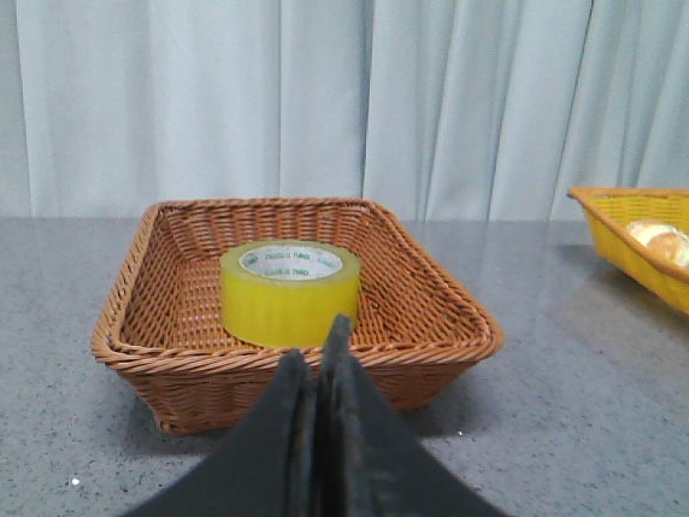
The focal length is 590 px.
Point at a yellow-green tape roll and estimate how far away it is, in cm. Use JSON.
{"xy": [284, 286], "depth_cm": 41.7}
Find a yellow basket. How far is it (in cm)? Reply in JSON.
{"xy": [678, 280], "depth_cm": 51.3}
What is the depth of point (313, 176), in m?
0.798
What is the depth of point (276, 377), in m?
0.105
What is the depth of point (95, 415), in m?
0.376
